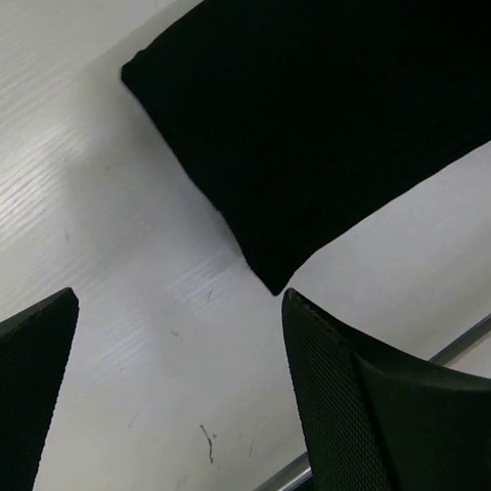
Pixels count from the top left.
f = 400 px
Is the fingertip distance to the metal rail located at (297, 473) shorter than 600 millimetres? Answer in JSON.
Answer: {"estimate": true}
